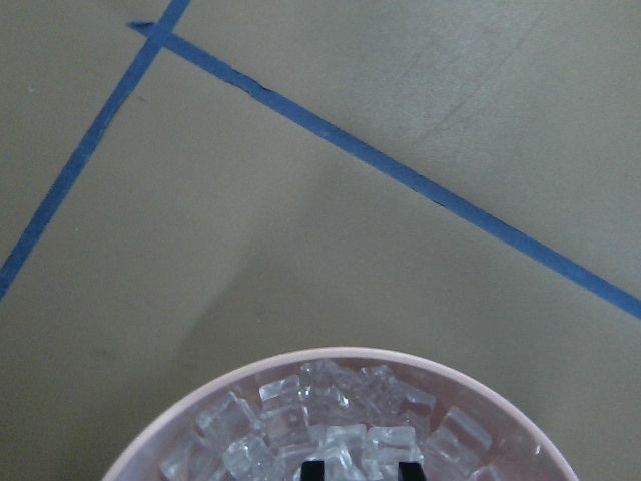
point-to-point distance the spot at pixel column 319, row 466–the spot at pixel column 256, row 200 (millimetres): 176
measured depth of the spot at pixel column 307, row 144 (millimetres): 307
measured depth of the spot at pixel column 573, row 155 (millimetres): 304
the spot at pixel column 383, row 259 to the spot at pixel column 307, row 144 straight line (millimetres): 90
